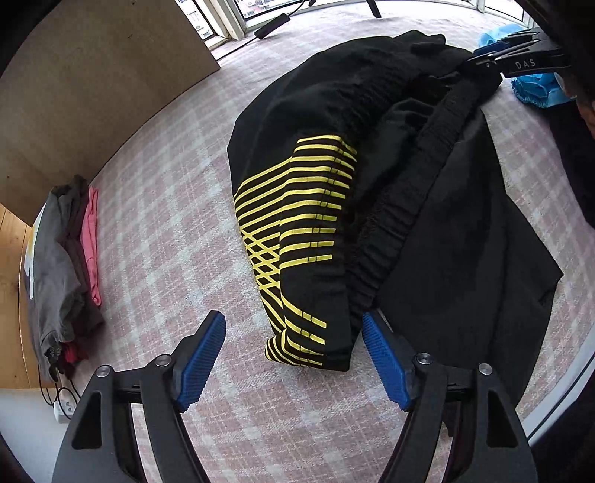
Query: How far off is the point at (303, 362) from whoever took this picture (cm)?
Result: roughly 11.7 cm
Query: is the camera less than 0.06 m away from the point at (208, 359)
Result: no
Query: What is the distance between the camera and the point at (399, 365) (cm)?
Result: roughly 6.9 cm
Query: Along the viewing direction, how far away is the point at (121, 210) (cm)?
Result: roughly 25.6 cm
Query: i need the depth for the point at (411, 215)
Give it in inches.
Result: roughly 5.3 in
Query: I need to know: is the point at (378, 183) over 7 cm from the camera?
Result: yes
